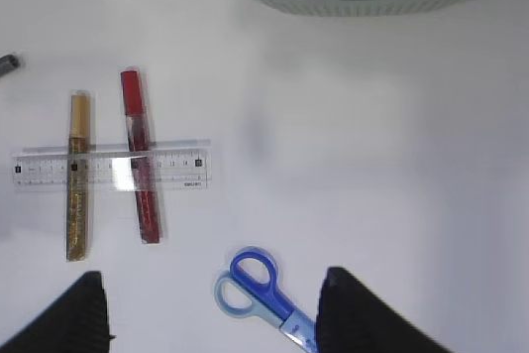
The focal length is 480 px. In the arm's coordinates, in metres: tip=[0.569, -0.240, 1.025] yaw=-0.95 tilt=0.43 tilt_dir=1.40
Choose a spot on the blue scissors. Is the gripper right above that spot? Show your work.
Blue scissors: at (269, 305)
Spot straight below the gripper: (303, 176)
Gap right in the picture ≈ -0.021 m
Gap up in the picture ≈ -0.092 m
Picture right, in the arm's axes = (cos(yaw), sin(yaw)) = (cos(-0.95), sin(-0.95)) = (0.582, -0.813)
Picture up, in the arm's axes = (-sin(yaw), cos(yaw)) = (0.813, 0.582)
Move = gap right * picture right + gap up * picture up = -0.021 * (0.582, -0.813) + (-0.092) * (0.813, 0.582) = (-0.087, -0.036) m
New position = tip + move = (0.569, -0.240) + (-0.087, -0.036) = (0.482, -0.276) m
Length of the move = sqrt((-0.087)^2 + (-0.036)^2) = 0.094 m
Lined up (within 0.02 m)? 0.094 >= 0.02, so no
